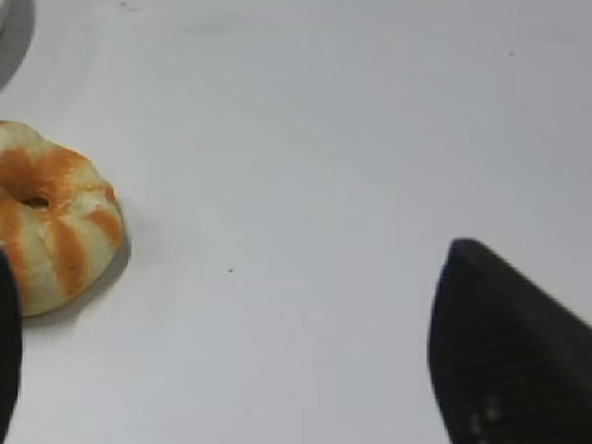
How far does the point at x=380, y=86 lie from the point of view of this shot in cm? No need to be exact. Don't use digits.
Forty-four centimetres
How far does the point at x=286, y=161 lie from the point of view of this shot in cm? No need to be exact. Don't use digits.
Forty-one centimetres
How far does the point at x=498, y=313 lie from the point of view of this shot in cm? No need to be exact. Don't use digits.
Ten centimetres
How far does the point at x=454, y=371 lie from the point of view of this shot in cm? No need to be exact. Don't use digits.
Twelve centimetres
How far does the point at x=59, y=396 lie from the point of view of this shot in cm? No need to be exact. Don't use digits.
Thirty-four centimetres
